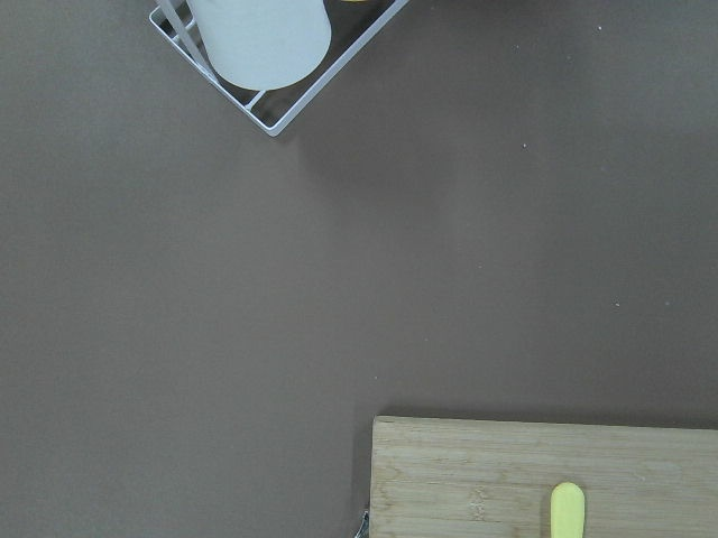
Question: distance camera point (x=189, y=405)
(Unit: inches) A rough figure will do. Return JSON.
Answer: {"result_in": 15}

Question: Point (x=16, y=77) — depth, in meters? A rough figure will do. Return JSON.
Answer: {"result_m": 0.40}

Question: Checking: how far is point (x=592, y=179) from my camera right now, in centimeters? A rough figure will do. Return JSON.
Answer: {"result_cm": 38}

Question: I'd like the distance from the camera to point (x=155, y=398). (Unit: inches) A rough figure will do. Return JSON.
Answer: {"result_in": 15}

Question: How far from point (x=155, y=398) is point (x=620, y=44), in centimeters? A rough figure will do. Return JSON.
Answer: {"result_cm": 43}

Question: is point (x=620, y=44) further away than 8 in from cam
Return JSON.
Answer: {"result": true}

